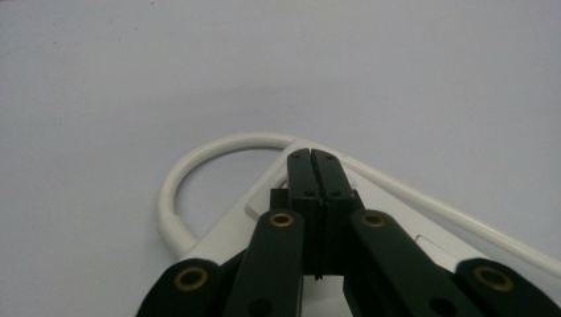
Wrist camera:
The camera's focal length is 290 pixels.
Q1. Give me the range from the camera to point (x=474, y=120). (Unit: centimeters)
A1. 17.8 cm

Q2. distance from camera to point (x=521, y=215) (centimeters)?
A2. 14.4 cm

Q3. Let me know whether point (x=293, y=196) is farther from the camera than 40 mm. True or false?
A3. True

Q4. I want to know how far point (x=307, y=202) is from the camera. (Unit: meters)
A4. 0.078 m

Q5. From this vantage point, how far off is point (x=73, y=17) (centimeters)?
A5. 20.1 cm

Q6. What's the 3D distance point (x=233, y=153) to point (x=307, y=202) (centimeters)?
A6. 8.1 cm

